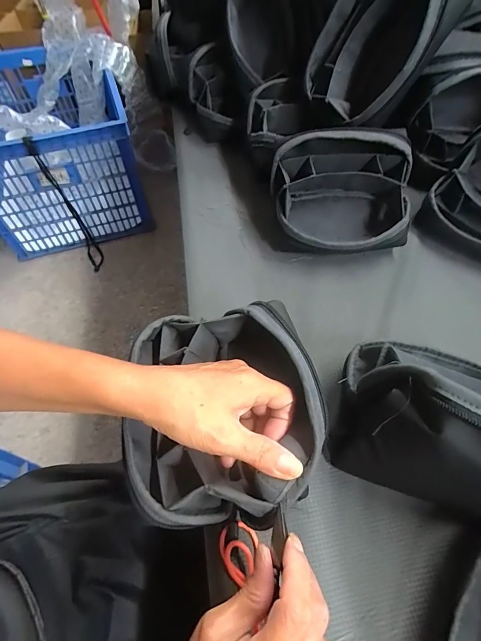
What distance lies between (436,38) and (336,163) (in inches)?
5.96

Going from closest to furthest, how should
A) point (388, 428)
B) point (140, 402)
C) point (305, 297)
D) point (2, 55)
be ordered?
point (140, 402), point (388, 428), point (305, 297), point (2, 55)

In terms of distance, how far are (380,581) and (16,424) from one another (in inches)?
51.06

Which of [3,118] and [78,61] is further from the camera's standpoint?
[78,61]

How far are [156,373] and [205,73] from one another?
57.3 cm

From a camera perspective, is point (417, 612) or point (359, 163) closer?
point (417, 612)

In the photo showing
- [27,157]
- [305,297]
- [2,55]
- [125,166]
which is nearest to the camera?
[305,297]

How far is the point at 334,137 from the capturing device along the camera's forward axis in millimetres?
392

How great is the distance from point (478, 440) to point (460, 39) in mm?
556

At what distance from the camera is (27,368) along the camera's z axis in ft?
0.714

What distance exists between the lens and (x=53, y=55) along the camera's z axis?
1.842 metres

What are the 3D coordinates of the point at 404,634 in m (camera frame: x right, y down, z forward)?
(0.117, 0.225, 0.242)

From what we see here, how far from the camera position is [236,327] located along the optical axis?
11.79 inches

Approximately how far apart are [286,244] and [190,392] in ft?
0.963

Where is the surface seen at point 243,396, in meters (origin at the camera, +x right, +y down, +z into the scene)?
(0.002, 0.049, 0.217)

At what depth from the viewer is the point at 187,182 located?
547 mm

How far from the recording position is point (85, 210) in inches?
61.81

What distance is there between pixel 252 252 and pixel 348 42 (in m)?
0.279

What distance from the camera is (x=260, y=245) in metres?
0.461

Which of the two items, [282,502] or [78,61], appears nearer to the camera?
[282,502]

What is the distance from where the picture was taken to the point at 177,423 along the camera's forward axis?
201 millimetres

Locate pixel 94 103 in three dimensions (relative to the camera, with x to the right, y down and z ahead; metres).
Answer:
(-0.794, -1.179, 1.831)

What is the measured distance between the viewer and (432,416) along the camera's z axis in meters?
0.208
